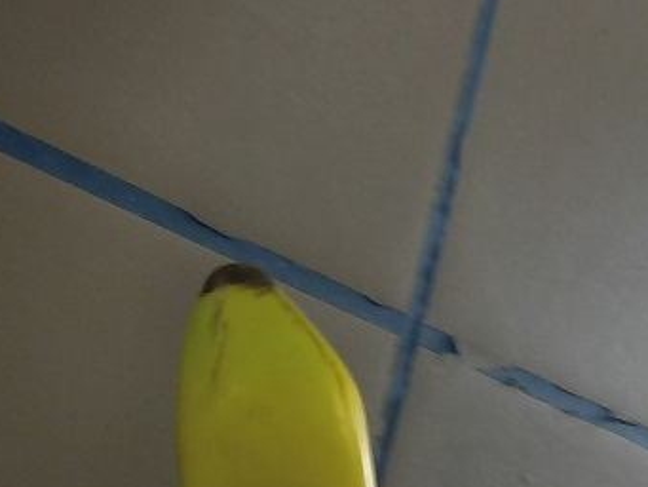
The distance from the camera to the spot at pixel (170, 29) is 34.7 cm.
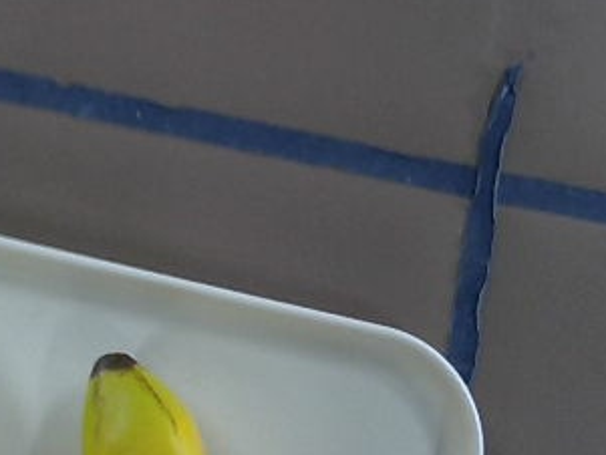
The distance from the camera to the spot at pixel (443, 361) is 27.3 cm.
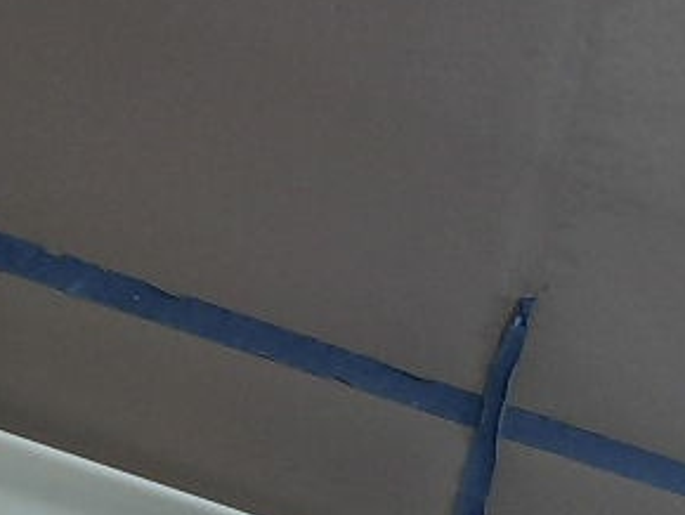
The distance from the camera to the spot at pixel (10, 289) is 28.3 cm.
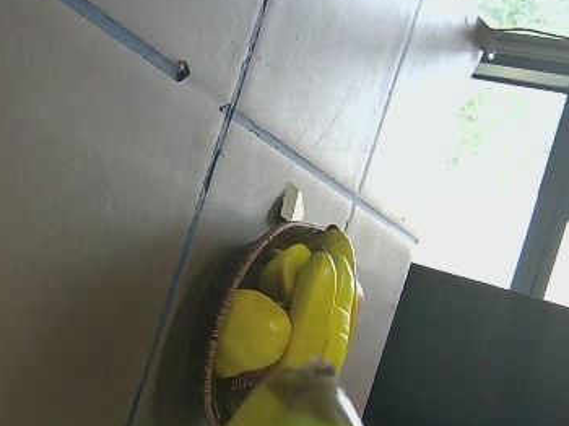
The distance from the camera to the spot at pixel (210, 47) is 60.9 cm.
